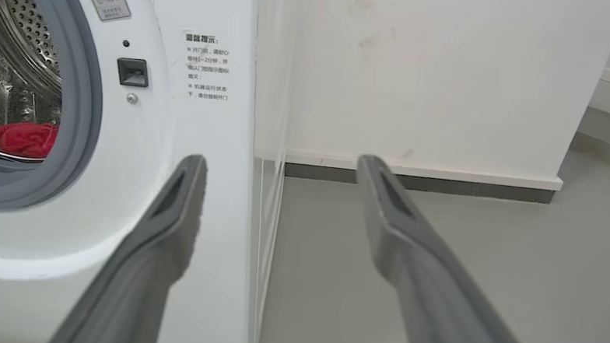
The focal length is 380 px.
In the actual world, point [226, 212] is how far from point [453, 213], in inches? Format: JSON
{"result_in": 30.8}
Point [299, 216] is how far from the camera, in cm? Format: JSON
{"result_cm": 92.7}
